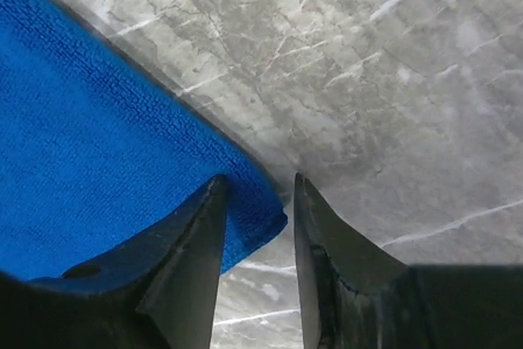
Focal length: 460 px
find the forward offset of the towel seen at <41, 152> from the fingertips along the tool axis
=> Around 0.012 metres forward.
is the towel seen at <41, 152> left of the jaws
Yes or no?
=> yes
